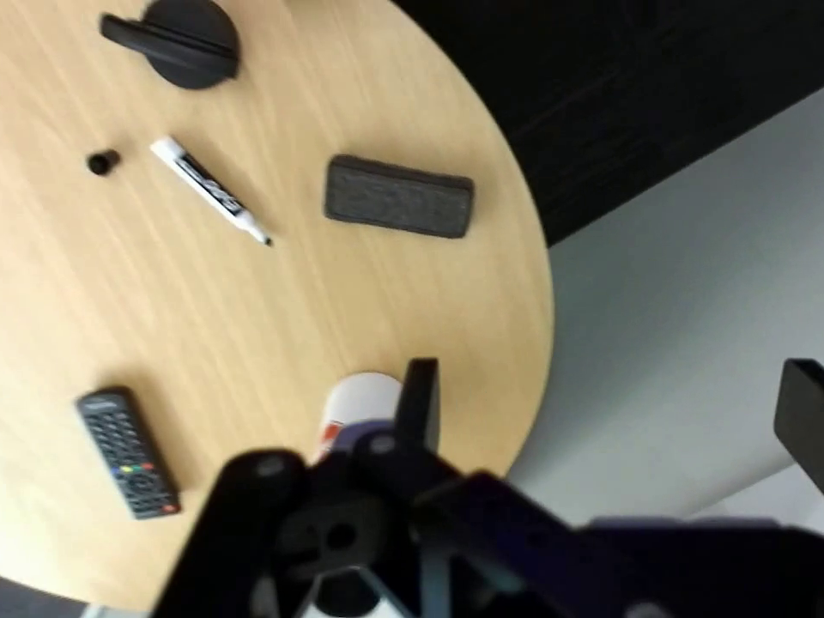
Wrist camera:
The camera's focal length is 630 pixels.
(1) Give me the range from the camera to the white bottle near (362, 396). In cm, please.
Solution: 60.9 cm
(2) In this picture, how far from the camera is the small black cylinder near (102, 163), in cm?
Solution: 50.7 cm
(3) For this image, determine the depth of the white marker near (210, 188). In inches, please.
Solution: 20.9 in
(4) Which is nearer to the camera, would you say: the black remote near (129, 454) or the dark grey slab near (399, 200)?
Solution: the dark grey slab
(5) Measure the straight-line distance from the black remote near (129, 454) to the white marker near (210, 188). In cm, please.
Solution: 30.0 cm
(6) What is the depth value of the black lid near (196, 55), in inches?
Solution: 17.6 in
